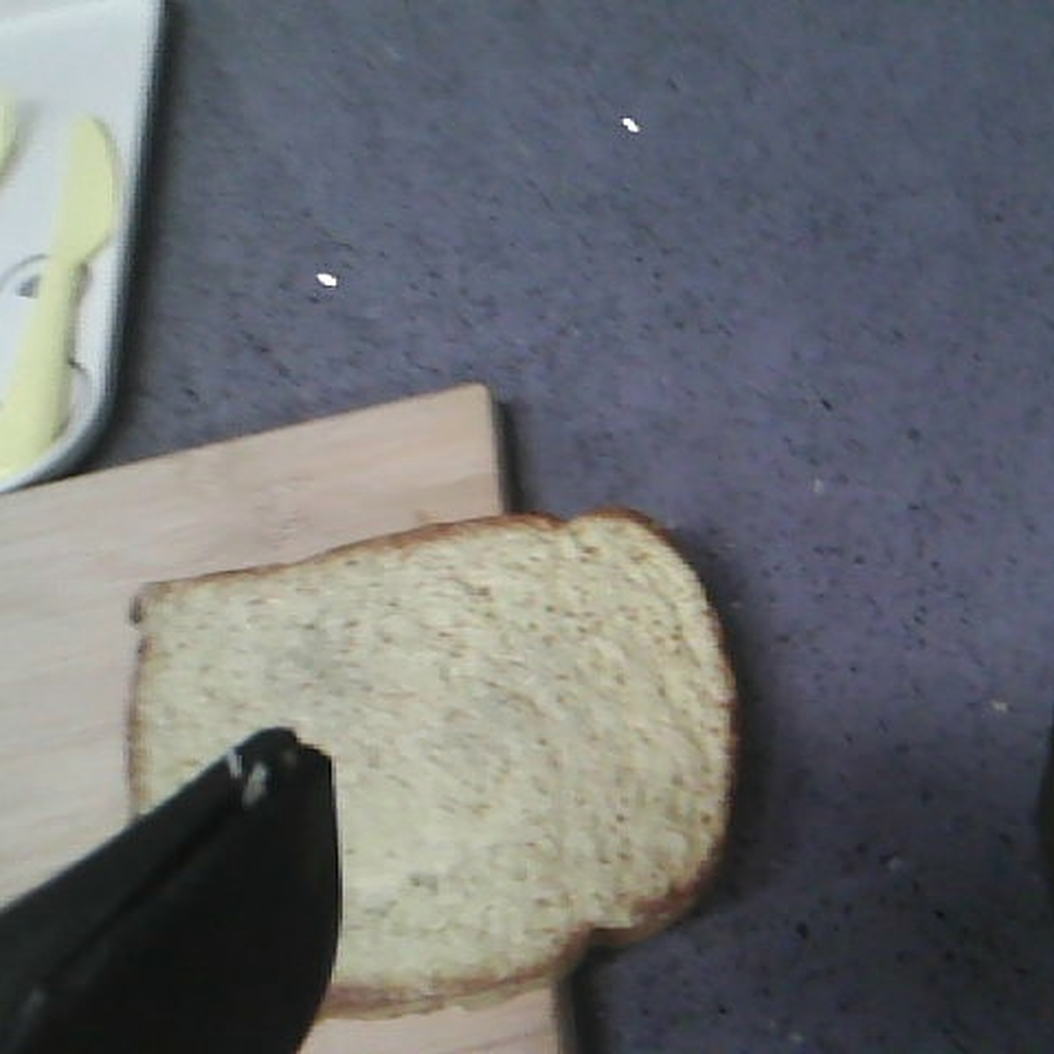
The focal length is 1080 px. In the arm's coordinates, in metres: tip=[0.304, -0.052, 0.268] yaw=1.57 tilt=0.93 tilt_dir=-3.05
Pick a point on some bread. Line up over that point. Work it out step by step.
Bread: pixel (512, 681)
Spot straight below the gripper: (775, 1006)
Offset right in the picture ≈ -0.055 m
Offset up in the picture ≈ 0.067 m
Picture right, in the arm's axes = (cos(yaw), sin(yaw)) = (cos(1.57), sin(1.57)) = (0.001, 1.000)
Picture up, in the arm's axes = (-sin(yaw), cos(yaw)) = (-1.000, 0.001)
Move = offset right × picture right + offset up × picture up = -0.055 × (0.001, 1.000) + 0.067 × (-1.000, 0.001) = (-0.067, -0.055) m
Goal = tip + move = (0.304, -0.052) + (-0.067, -0.055) = (0.237, -0.107) m
Length of the move = √((-0.067)² + (-0.055)²) = 0.087 m
Lined up before the move (within 0.02 m)? 0.087 ≥ 0.02, so no
